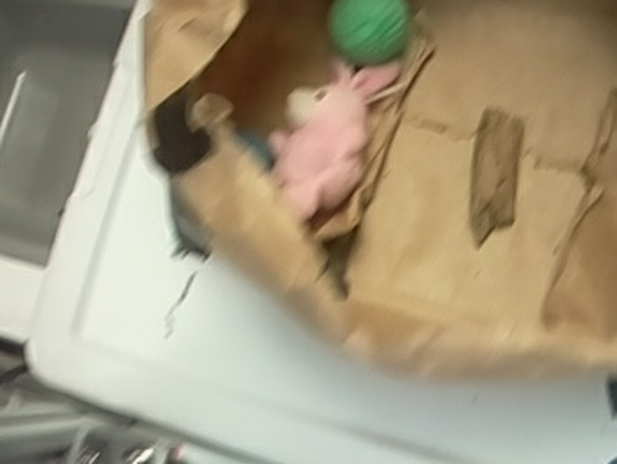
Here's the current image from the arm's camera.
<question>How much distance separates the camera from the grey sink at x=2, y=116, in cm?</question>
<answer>The grey sink at x=2, y=116 sits about 40.0 centimetres away.</answer>
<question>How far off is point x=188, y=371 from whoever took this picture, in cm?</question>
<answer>Roughly 31.0 centimetres.</answer>
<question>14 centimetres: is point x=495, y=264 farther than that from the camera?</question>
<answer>Yes.</answer>
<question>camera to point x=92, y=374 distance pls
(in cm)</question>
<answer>About 31.9 centimetres.</answer>
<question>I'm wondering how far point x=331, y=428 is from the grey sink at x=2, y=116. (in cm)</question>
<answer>Around 29.7 centimetres, point to point.</answer>
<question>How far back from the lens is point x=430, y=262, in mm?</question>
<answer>That's 299 millimetres.</answer>
